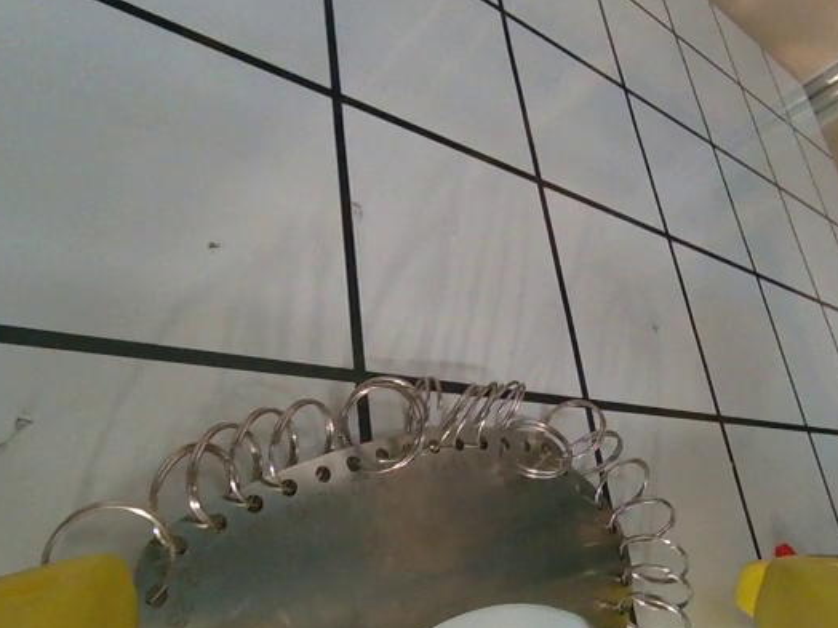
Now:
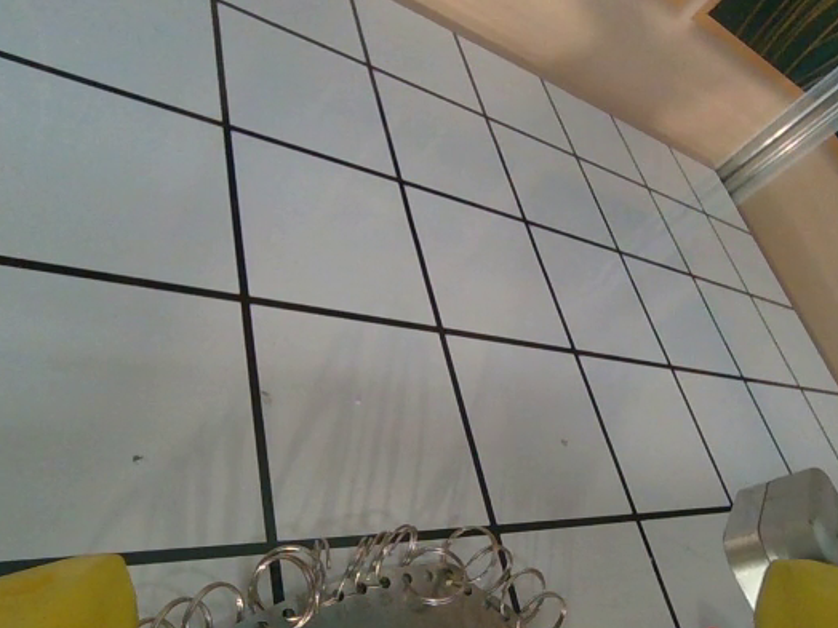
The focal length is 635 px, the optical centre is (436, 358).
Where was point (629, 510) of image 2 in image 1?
[713, 411]
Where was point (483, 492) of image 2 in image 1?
[577, 364]
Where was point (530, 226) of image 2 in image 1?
[629, 95]
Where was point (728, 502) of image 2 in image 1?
[803, 422]
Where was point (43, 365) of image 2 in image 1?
[108, 115]
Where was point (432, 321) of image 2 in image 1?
[531, 170]
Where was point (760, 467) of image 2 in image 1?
[832, 394]
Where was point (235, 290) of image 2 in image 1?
[326, 83]
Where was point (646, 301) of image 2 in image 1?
[736, 201]
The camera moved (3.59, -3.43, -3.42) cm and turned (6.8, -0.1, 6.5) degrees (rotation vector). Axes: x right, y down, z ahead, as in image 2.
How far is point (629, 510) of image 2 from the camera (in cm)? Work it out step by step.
In image 1: (713, 411)
Lens distortion: small
Corrected for the turn = (713, 411) rotated by (-6.8, 0.1, -6.5) degrees = (727, 455)
Disparity in x = 727 - 629 = 98 px
Pixels from centre = 727 - 436 = 291 px
Depth = (focal length * move right - pixels from centre * move ahead) / disparity = (635 * 3.59 - 291 * (-3.42)) / 98 = (2279.65 - (-995.22)) / 98 = 3274.87 / 98 = 33.4 cm
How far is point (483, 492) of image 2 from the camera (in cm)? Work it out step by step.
In image 1: (577, 364)
Lens distortion: small
Corrected for the turn = (577, 364) rotated by (-6.8, 0.1, -6.5) degrees = (583, 423)
Disparity in x = 583 - 483 = 100 px
Pixels from centre = 583 - 436 = 147 px
Depth = (focal length * move right - pixels from centre * move ahead) / disparity = (635 * 3.59 - 147 * (-3.42)) / 100 = (2279.65 - (-502.74)) / 100 = 2782.39 / 100 = 27.8 cm
